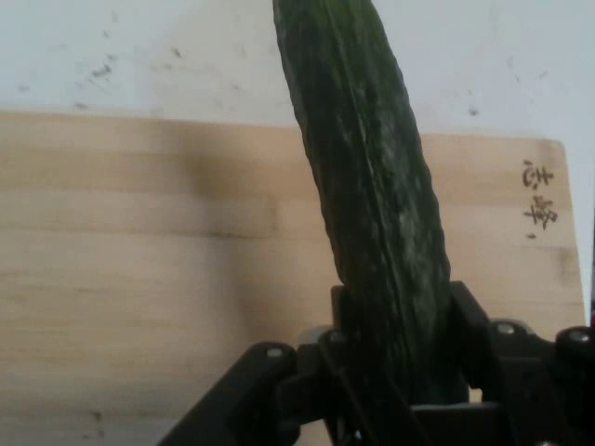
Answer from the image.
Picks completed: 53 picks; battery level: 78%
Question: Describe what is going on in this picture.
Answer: A black robot gripper is holding a long, dark green cucumber. Below it is a light wooden board with dark writing near one corner, lying on a white surface with some dark marks.

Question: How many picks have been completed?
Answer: 53 picks

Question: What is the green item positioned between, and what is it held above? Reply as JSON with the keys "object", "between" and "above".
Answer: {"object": "cucumber", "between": "black gripper fingers", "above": "wooden board"}

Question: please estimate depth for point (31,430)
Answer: Maybe 266mm.

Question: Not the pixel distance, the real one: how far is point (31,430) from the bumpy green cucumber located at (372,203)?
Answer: Just about 213mm.

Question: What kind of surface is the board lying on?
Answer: A white surface with dark marks

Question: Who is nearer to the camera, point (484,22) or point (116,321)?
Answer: It looks like point (116,321) is nearer.

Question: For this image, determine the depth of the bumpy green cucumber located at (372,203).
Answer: The depth is 149mm.

